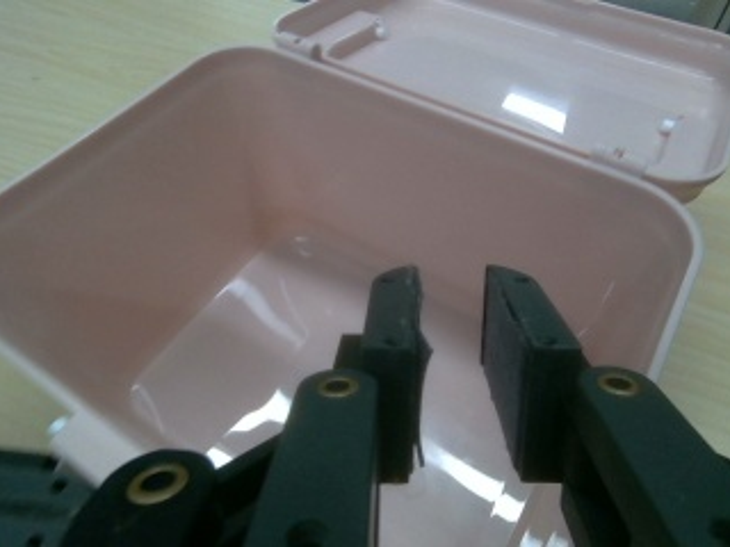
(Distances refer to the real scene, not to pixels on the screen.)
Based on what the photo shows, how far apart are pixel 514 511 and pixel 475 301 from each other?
10.7 cm

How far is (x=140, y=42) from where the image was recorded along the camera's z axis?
48.2 centimetres

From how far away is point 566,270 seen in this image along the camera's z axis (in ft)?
0.71

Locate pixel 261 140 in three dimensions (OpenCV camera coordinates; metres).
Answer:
(-0.054, -0.070, 0.264)

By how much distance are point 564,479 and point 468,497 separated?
0.554 ft

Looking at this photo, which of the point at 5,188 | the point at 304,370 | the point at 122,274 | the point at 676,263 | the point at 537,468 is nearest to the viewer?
the point at 537,468

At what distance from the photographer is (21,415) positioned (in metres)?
0.27

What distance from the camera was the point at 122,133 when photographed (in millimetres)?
210

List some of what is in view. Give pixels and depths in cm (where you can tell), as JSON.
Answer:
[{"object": "box", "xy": [60, 194], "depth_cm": 19.9}, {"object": "lid", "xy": [562, 103]}]

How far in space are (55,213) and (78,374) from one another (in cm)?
7.7

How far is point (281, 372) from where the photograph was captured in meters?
0.27

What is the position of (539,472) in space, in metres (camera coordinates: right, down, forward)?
(0.028, 0.032, 0.076)

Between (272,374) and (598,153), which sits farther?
(272,374)

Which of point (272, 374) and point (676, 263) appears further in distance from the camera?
point (272, 374)

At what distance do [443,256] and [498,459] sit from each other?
0.10 meters

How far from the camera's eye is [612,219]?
0.18 meters

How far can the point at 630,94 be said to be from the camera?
255 millimetres

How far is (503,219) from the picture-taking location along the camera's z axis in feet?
0.72
